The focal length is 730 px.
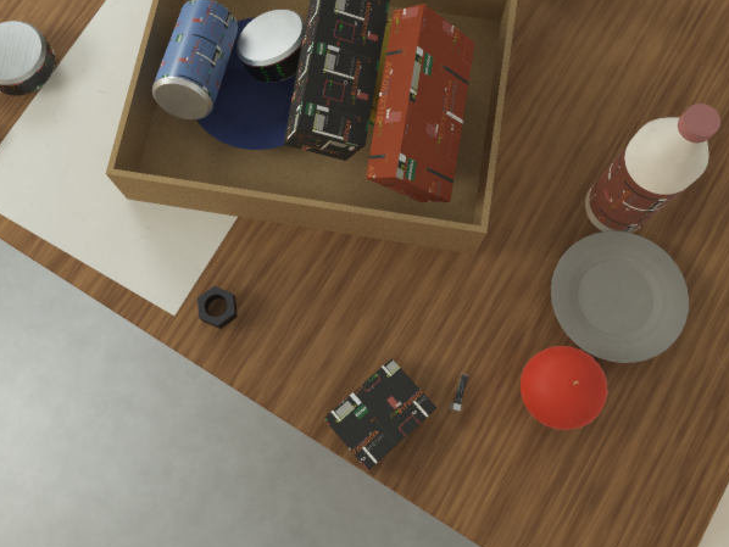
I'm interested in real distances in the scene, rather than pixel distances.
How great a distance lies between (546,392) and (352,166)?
0.33m

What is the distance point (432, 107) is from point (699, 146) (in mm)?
246

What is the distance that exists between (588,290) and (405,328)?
0.20 m

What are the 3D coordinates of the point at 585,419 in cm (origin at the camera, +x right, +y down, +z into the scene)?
(21.2, 14.0, 71.6)

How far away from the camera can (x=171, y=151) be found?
843mm

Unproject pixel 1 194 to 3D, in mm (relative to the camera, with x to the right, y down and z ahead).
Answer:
(-421, -92, 831)

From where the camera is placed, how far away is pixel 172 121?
853 millimetres

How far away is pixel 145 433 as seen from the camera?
64.56 inches

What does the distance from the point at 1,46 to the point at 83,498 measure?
1.10m

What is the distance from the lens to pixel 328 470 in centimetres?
162.5

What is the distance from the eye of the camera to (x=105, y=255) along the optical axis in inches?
32.01

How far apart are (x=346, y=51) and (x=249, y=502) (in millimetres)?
1148

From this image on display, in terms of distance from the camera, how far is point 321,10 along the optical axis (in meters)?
0.75

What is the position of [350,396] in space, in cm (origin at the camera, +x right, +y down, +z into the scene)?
(-1.5, 12.5, 74.7)

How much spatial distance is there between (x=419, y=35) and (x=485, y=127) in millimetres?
170

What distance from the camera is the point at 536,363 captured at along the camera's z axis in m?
0.73

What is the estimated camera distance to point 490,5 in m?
0.86

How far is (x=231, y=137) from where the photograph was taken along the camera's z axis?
830 millimetres
